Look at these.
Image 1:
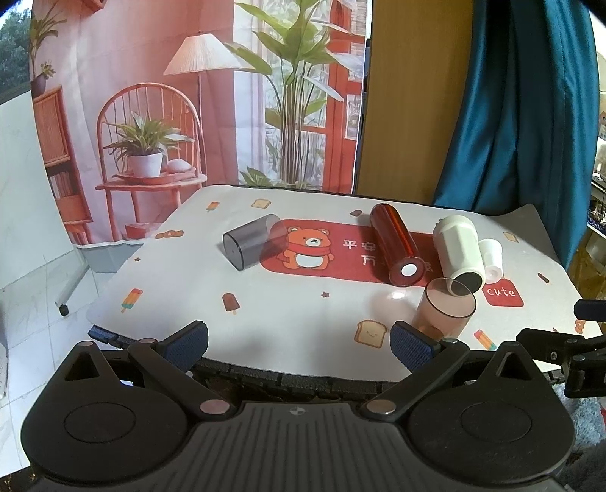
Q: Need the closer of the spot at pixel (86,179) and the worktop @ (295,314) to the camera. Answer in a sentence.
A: The worktop @ (295,314) sits closer.
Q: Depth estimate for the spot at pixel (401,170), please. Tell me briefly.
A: Depth: 77.7 cm.
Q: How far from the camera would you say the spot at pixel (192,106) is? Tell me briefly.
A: 74.3 cm or so.
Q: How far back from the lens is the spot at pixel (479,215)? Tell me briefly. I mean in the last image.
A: Maybe 67.8 cm.
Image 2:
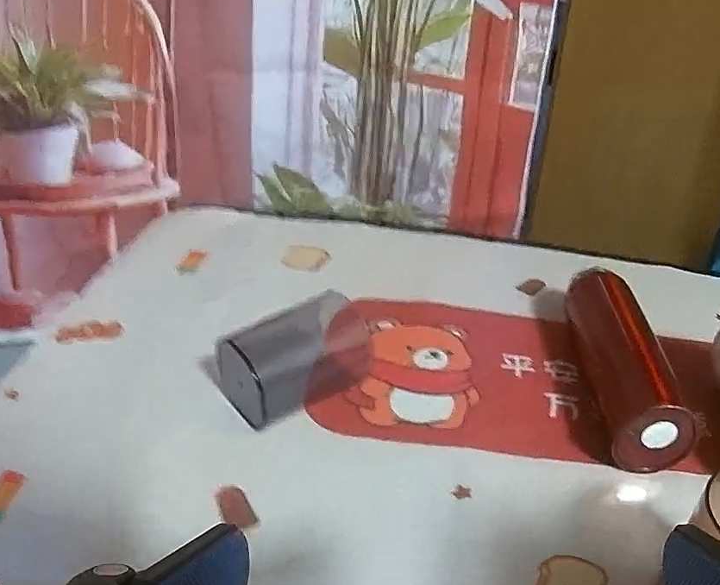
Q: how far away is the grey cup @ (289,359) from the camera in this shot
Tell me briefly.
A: Maybe 42.1 cm.
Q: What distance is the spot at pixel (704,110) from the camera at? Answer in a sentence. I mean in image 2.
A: It's about 65.5 cm away.
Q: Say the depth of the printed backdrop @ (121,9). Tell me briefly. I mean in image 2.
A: Depth: 76.5 cm.
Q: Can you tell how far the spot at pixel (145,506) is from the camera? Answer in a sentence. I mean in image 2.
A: The camera is 37.1 cm from the spot at pixel (145,506).
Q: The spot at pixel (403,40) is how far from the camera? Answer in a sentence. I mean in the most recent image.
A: Its depth is about 79.9 cm.
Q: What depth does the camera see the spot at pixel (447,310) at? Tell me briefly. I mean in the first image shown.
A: Approximately 29.7 cm.
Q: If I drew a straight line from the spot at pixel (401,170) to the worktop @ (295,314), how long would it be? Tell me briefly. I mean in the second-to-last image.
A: About 59.6 cm apart.
